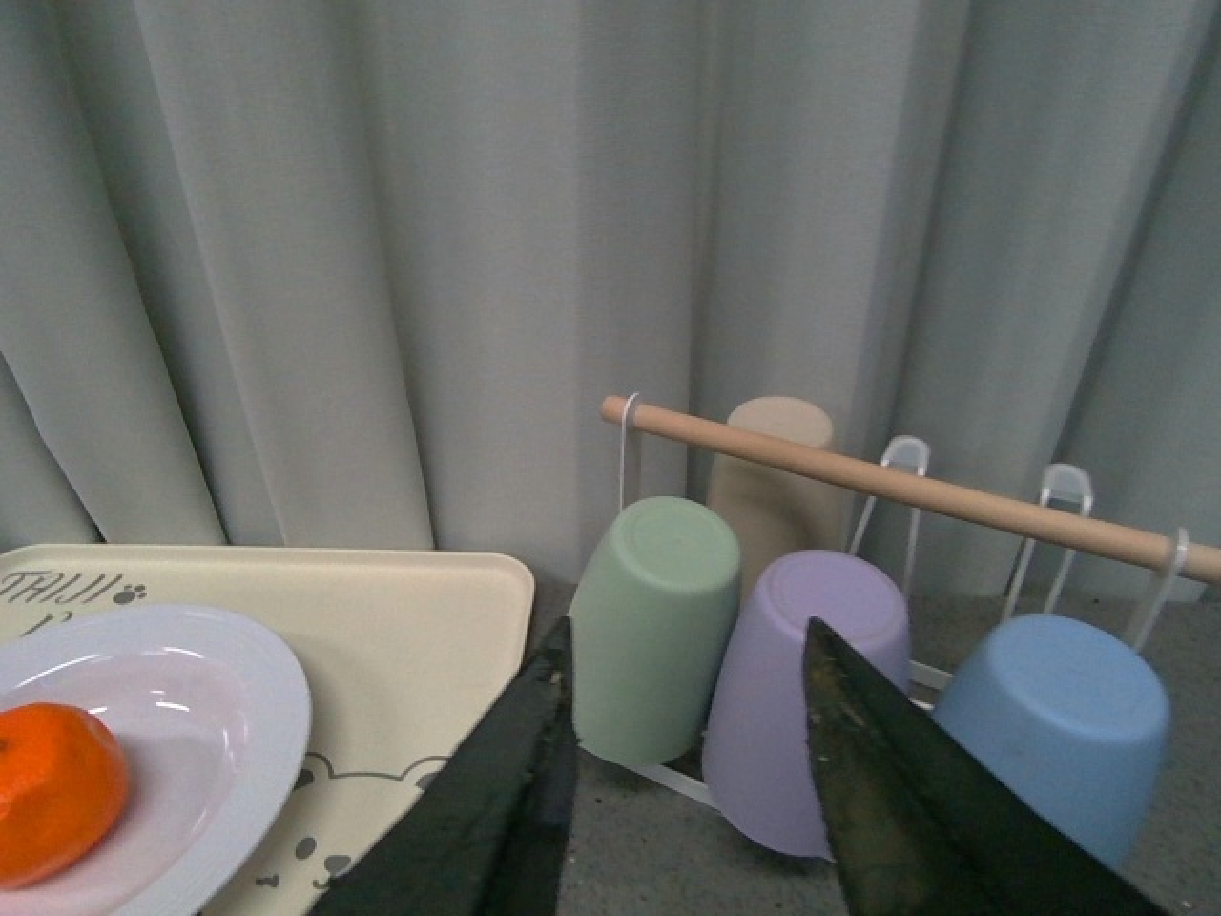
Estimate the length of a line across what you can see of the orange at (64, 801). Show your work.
True size ≈ 6.8 cm
Endpoints: (64, 707), (64, 867)
Apparent size = 867 - 707 = 160 px
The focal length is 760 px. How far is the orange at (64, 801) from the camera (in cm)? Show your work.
Distance = focal length × true size / apparent size = 760 × 6.8 / 160 = 32.3 cm
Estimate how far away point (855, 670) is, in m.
0.088
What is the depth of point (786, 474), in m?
0.352
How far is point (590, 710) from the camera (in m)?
0.330
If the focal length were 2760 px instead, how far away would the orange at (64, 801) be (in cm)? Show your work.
Distance = focal length × true size / apparent size = 2760 × 6.8 / 160 = 117.3 cm
